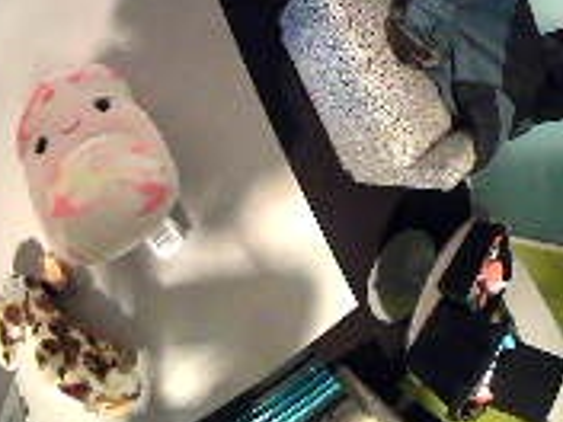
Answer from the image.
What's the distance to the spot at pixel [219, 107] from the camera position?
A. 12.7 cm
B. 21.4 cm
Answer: B
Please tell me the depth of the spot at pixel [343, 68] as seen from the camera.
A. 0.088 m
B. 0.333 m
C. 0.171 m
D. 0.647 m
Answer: D
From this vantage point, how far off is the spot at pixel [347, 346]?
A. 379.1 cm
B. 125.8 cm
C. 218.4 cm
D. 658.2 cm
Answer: B
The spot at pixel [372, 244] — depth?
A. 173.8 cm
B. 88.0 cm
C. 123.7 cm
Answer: C
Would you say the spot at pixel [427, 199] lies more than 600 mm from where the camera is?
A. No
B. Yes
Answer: B
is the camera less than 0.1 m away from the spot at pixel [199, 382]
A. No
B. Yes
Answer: A
